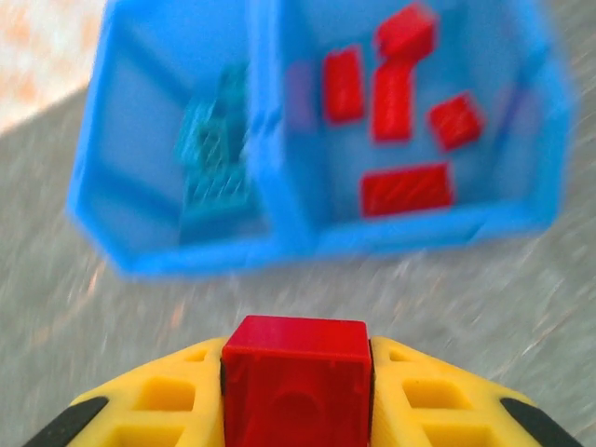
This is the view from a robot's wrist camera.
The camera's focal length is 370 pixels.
In this image, the bin located at x=279, y=244 is behind the red brick located at x=296, y=358 by roughly eighteen centimetres.
The real-world distance between the red brick located at x=296, y=358 and the bin located at x=279, y=244 is approximately eighteen centimetres.
Relative to the camera, the spot at x=49, y=143 sits at a depth of forty-seven centimetres.
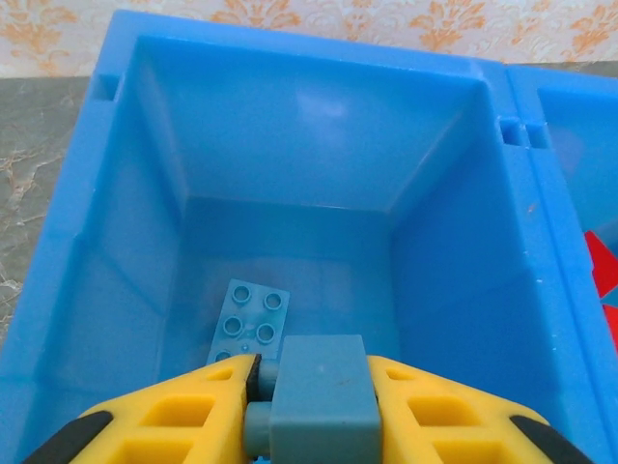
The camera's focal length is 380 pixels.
In this image, the spot at x=329, y=252 is behind the studded light blue brick located at x=320, y=411 by roughly sixteen centimetres.
The real-world distance between the studded light blue brick located at x=320, y=411 and the spot at x=329, y=252 is approximately sixteen centimetres.
Relative to the camera, the spot at x=512, y=108 sits at a depth of fourteen centimetres.
